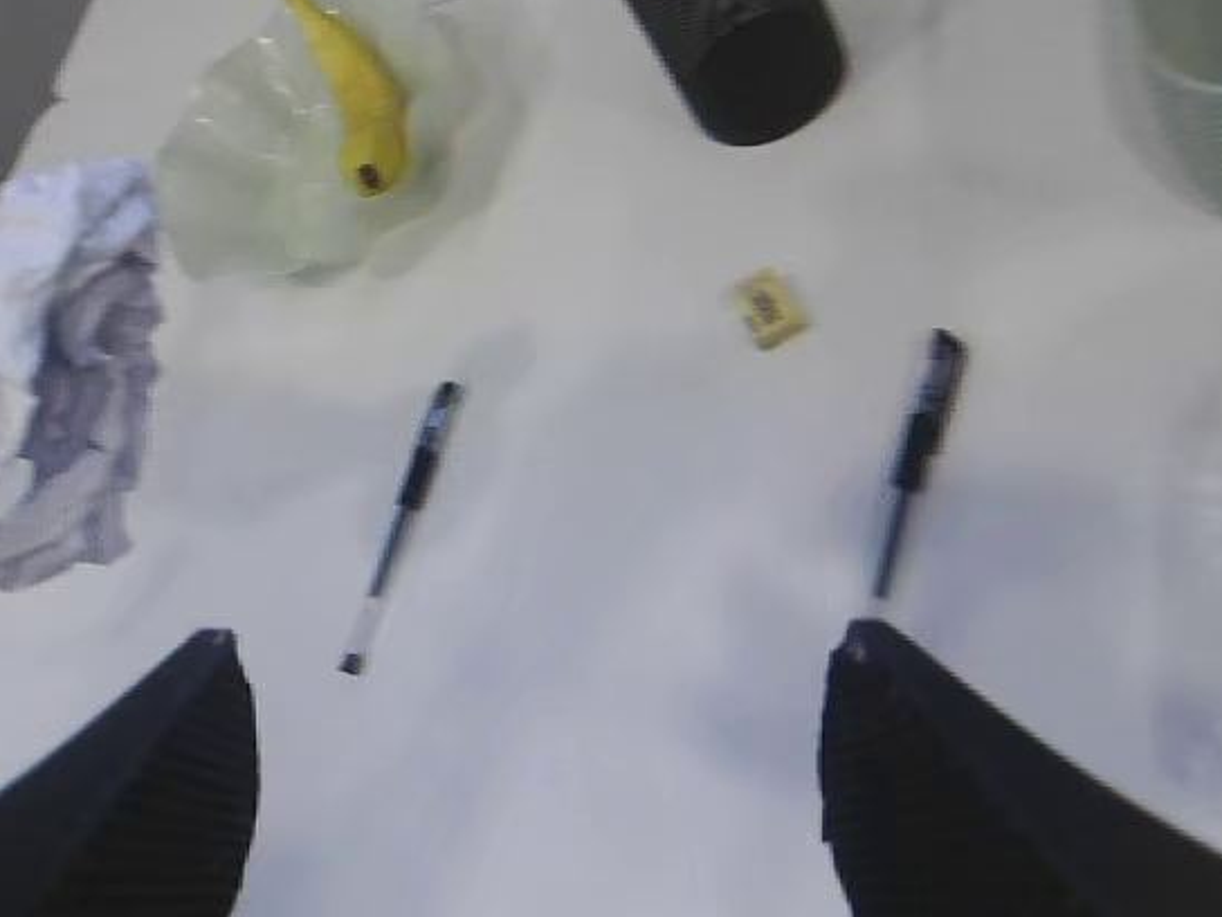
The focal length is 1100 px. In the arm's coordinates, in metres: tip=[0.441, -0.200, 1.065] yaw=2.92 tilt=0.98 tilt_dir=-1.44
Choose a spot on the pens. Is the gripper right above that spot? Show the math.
Pens: pixel (405, 518)
Where the gripper would land: (942, 869)
Gap right in the image ≈ -0.226 m
Gap up in the image ≈ 0.174 m
Image right, in the arm's axes = (cos(yaw), sin(yaw)) = (cos(2.92), sin(2.92)) = (-0.976, 0.220)
Image up, in the arm's axes = (-sin(yaw), cos(yaw)) = (-0.220, -0.976)
Move = gap right × image right + gap up × image up = -0.226 × (-0.976, 0.220) + 0.174 × (-0.220, -0.976) = (0.182, -0.220) m
New position = tip + move = (0.441, -0.200) + (0.182, -0.220) = (0.623, -0.420) m
Distance to move = √(0.182² + (-0.220)²) = 0.286 m
Lined up (within 0.02 m)? 0.286 ≥ 0.02, so no
